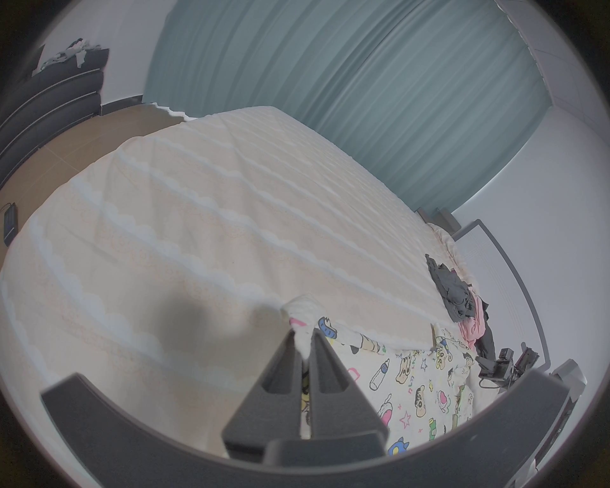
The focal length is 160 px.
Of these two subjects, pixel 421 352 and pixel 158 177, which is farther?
pixel 421 352

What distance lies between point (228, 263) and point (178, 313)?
6.4cm

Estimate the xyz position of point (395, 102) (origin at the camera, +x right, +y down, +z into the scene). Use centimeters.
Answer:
(66.7, -102.7, 86.7)

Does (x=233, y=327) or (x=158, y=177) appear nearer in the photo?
(x=233, y=327)

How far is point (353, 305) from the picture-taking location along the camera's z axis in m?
0.209

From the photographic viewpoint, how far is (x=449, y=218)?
4.692 ft

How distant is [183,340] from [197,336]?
12 millimetres

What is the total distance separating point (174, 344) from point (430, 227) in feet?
5.638

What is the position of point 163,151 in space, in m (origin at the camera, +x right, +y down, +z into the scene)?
(-0.212, -0.140, 0.180)

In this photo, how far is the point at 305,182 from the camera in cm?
34.4

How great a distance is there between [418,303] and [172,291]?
43.9cm

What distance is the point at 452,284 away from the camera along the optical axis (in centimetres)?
43.0

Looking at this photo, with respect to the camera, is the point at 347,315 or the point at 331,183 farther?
the point at 331,183

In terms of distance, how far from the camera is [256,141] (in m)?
0.352

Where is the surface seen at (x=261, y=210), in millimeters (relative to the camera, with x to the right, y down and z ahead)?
(-58, -46, 219)

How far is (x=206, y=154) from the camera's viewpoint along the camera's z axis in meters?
0.225

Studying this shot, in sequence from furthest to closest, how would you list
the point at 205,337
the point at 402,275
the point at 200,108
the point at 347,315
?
the point at 200,108 > the point at 402,275 > the point at 347,315 > the point at 205,337

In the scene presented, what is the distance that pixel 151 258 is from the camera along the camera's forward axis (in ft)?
0.361

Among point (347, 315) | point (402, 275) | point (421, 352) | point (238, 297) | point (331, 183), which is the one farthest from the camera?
point (331, 183)

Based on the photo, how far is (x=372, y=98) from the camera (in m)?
0.880

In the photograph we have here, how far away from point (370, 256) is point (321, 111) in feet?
3.964

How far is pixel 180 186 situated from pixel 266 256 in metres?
0.138

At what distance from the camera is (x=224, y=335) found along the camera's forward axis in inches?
4.41
